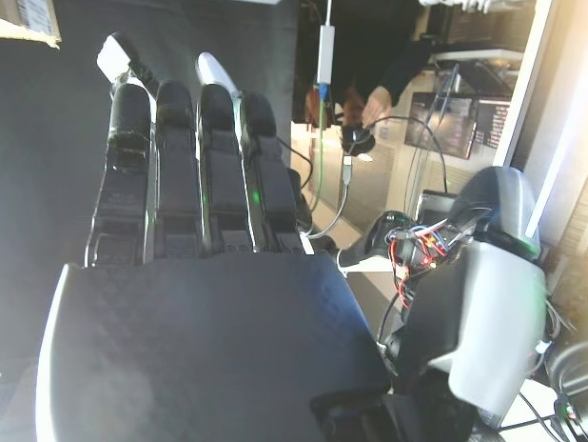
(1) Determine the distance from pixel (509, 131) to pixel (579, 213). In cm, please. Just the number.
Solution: 14.2
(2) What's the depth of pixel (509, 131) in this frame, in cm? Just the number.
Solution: 41.7
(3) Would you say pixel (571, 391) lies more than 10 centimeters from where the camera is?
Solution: Yes.
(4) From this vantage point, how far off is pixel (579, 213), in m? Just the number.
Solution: 0.341
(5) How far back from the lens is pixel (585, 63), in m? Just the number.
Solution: 0.334
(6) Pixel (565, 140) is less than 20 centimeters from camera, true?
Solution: No.
